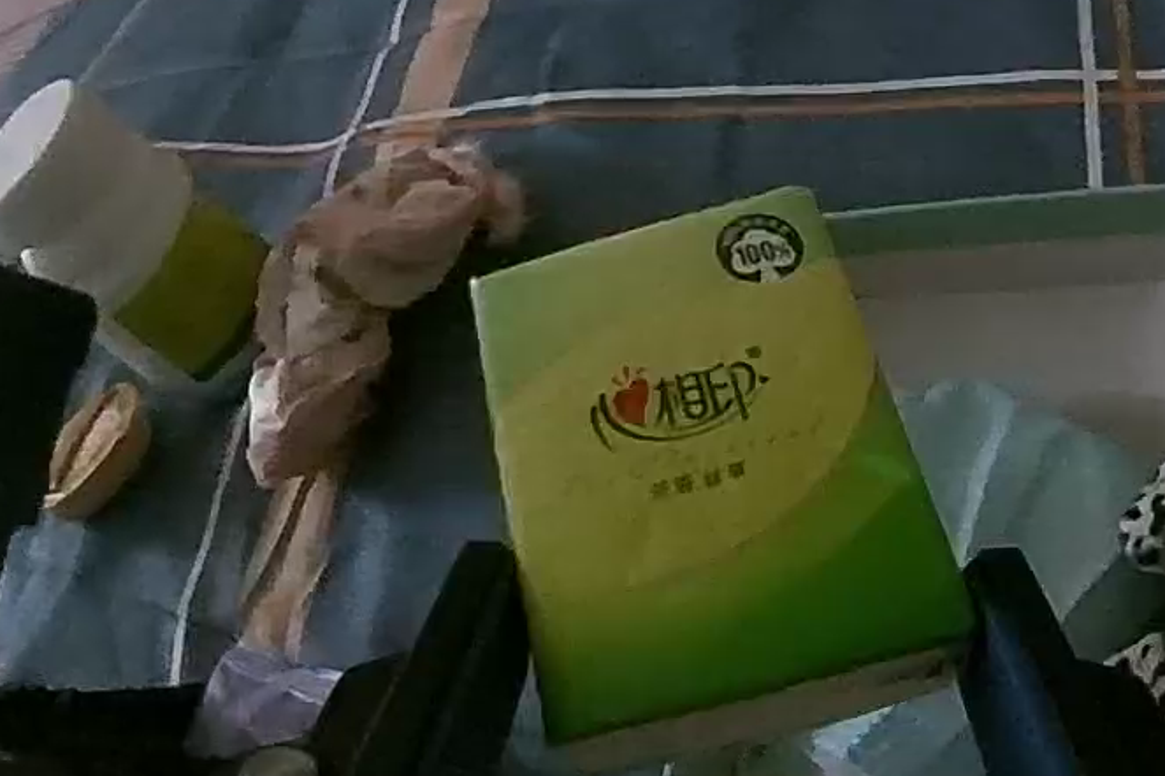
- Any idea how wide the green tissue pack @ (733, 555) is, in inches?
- 1.7 inches
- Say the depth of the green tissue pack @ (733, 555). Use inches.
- 4.4 inches
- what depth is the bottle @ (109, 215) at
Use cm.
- 25.9 centimetres
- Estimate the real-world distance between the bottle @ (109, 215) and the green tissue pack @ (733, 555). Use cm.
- 22.9 centimetres
